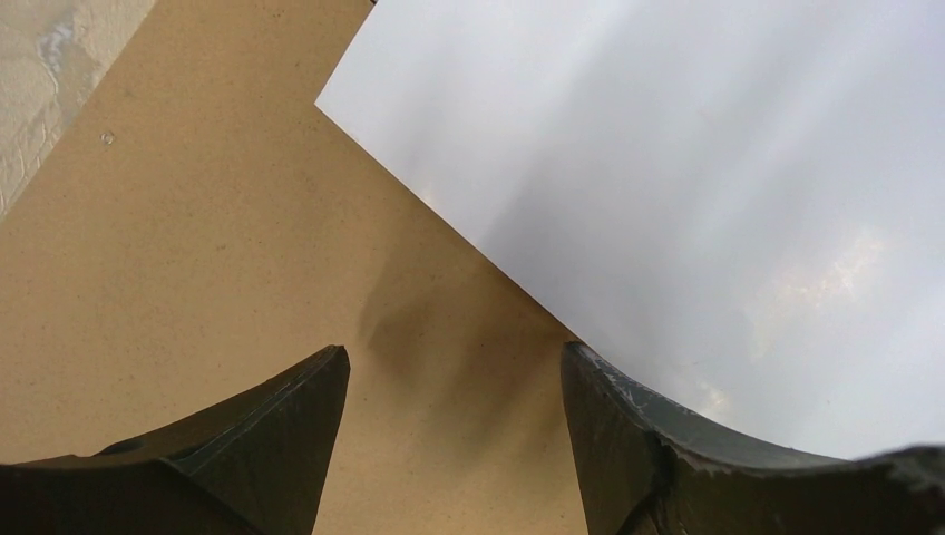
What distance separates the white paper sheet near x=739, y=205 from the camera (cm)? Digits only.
14.2

